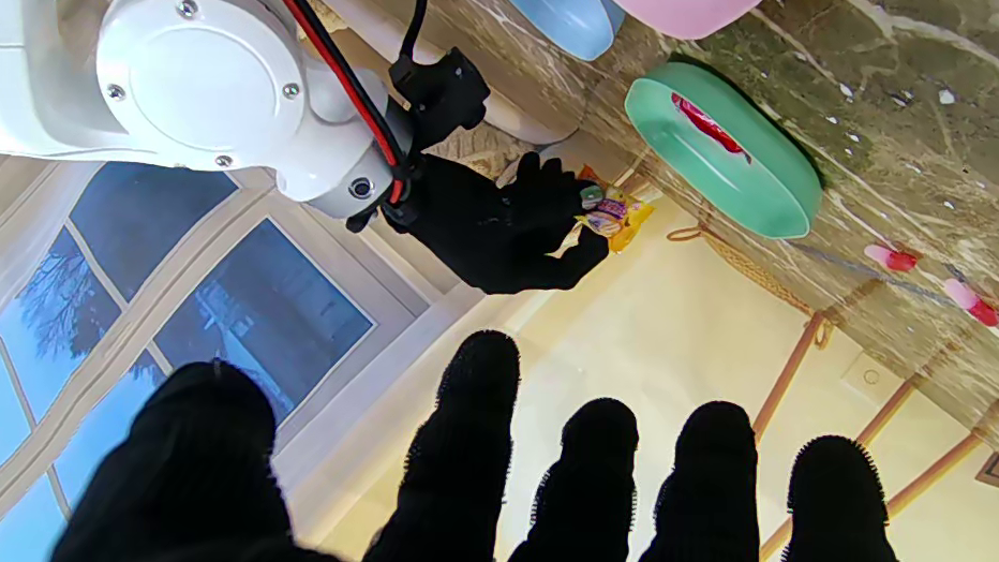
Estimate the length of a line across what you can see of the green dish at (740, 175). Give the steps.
Real size ≈ 11.9 cm
Opposite edges: (645, 76), (810, 223)
Size in the image = √((810 - 645)² + (223 - 76)²) = 221 px
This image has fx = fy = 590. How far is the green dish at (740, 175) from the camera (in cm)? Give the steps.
Distance from the camera = focal length · real size / size in the image = 590 · 11.9 / 221 = 31.8 cm
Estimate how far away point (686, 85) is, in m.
0.300
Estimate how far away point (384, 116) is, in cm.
28.2
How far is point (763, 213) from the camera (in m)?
0.358
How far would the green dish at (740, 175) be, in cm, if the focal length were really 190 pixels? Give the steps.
Distance from the camera = focal length · real size / size in the image = 190 · 11.9 / 221 = 10.2 cm
